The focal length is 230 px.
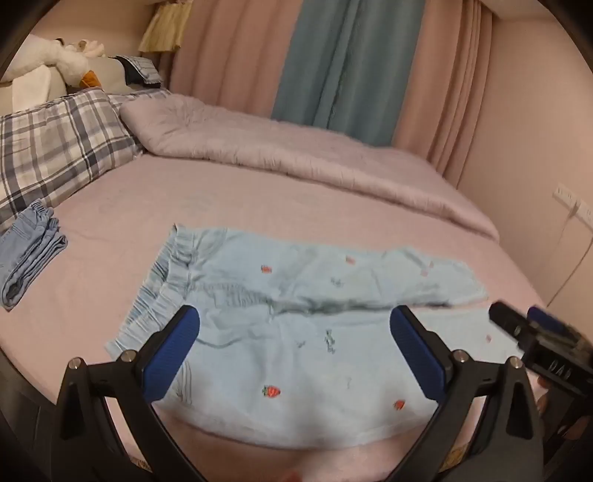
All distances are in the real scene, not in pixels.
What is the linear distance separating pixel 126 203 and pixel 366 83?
1.46 metres

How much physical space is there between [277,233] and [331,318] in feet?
0.71

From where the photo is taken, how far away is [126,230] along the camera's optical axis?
37.4cm

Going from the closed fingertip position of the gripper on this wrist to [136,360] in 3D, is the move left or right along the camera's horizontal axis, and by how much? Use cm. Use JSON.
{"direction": "left", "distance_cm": 6.0}

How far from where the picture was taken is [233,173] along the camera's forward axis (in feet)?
2.17

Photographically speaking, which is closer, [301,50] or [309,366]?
[309,366]

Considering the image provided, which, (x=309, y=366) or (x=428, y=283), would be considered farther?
(x=428, y=283)

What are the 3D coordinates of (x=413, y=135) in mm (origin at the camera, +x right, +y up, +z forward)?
(803, 757, 1315)

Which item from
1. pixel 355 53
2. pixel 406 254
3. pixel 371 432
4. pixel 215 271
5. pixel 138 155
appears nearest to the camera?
pixel 371 432

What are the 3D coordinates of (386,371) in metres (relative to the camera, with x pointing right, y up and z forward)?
(0.115, -0.166, 0.246)

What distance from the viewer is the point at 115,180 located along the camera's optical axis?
1.718 ft

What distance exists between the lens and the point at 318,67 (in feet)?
3.59

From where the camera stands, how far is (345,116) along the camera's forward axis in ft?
4.15

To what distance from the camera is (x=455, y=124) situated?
4.023 feet

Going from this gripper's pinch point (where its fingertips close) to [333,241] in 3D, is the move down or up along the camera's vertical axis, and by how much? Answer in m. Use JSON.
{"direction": "up", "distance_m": 0.040}

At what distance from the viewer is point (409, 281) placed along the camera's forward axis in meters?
0.40

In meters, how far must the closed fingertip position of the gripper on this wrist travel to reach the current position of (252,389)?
0.15

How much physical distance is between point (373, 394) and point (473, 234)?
2.511 feet

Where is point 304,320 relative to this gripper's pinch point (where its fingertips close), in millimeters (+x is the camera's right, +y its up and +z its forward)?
(9, -70, 167)

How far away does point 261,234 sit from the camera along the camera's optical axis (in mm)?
443

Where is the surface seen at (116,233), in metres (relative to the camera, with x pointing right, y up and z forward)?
(-0.376, 0.020, 0.358)

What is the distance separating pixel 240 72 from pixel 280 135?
2.412 ft

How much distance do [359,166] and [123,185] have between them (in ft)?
2.50

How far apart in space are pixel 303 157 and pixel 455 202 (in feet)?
1.98

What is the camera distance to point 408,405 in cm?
20.4

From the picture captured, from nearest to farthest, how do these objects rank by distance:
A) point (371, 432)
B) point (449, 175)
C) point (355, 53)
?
1. point (371, 432)
2. point (355, 53)
3. point (449, 175)

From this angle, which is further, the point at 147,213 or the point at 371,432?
the point at 147,213
